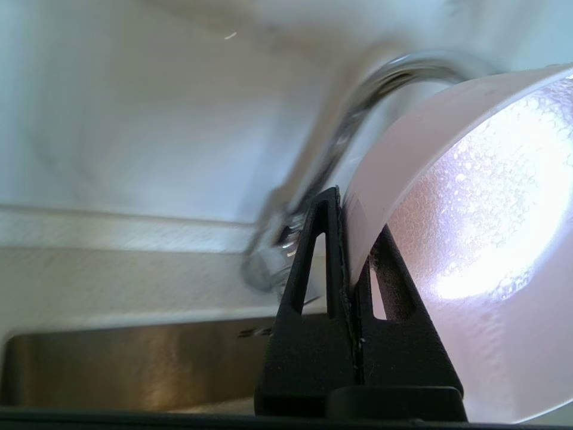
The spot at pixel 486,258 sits 17.8 cm from the camera.
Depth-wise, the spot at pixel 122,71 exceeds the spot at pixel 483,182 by 18.4 cm.
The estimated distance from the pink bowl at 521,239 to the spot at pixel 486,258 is 1.8 cm.
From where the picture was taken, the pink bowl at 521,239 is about 17.3 cm away.
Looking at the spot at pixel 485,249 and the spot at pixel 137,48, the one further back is the spot at pixel 137,48.
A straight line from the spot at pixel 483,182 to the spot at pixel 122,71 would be 31.1 cm long.
